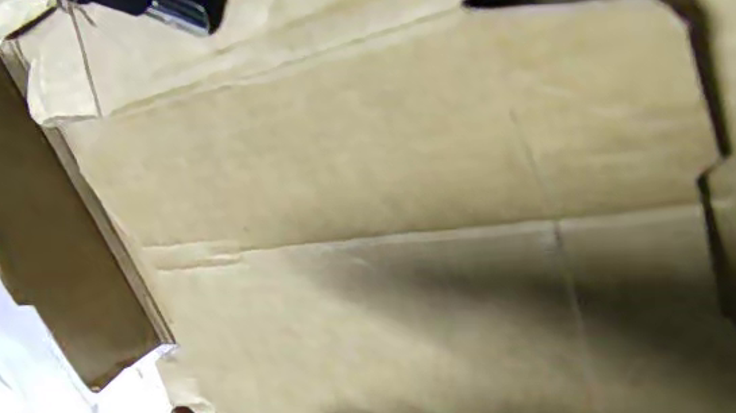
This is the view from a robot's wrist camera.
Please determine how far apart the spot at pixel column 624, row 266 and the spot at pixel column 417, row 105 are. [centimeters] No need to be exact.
4 cm or so.
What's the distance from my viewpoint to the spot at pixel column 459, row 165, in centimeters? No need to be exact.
Roughly 11 cm.
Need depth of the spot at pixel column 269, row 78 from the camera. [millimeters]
It's 124 mm away.
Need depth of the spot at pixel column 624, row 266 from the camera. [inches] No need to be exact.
Depth: 4 in.
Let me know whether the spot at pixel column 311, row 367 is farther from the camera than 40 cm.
No
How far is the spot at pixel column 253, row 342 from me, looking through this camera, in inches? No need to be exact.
Roughly 6 in.
